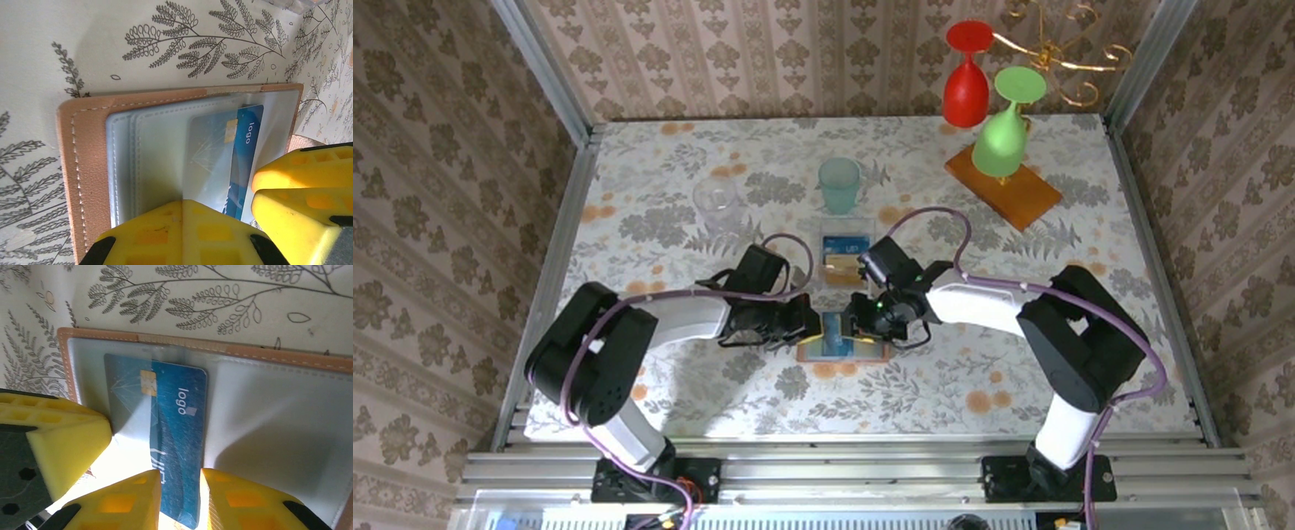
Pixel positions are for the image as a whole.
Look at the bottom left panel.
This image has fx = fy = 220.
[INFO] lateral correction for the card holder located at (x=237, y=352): right
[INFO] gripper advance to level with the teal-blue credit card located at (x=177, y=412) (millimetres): 17
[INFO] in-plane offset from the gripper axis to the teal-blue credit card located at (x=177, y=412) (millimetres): left: 1, up: 24
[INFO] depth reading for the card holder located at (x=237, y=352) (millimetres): 79
